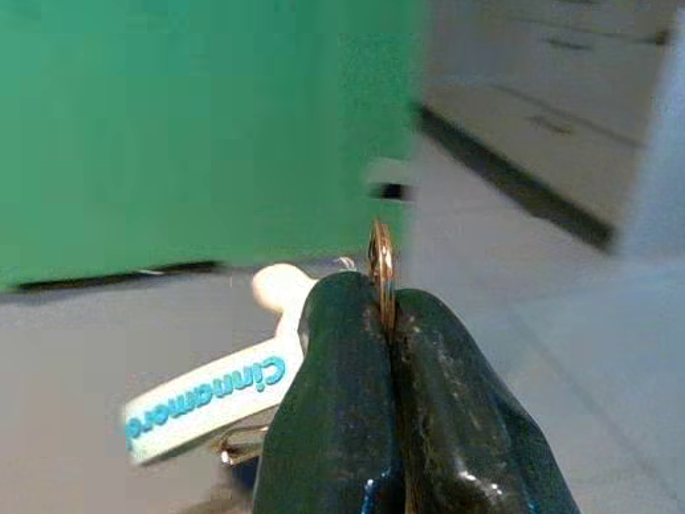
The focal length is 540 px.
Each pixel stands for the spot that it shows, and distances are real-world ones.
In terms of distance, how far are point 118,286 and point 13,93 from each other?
19.0 cm

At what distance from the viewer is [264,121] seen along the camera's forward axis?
0.46m

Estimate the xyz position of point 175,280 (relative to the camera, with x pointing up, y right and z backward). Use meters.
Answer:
(-0.022, -0.163, -0.519)

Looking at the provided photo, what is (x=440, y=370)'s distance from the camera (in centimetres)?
6.7

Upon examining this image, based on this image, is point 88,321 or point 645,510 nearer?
point 88,321

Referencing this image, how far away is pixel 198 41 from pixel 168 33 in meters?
0.02

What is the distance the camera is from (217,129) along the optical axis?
454mm

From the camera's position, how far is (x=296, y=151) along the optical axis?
0.48 m

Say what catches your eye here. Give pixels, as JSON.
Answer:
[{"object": "key ring", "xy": [380, 266]}]

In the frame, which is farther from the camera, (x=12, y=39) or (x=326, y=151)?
(x=326, y=151)

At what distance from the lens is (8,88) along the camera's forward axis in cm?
40.8

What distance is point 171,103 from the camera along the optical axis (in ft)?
1.44

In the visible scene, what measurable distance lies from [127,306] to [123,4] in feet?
0.90

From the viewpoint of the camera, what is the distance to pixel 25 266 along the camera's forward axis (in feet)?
1.58

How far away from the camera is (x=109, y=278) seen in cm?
50.5

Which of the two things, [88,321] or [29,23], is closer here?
[29,23]

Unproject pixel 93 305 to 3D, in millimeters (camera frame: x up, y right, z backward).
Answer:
(-47, -243, -515)

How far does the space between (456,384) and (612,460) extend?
1.02m
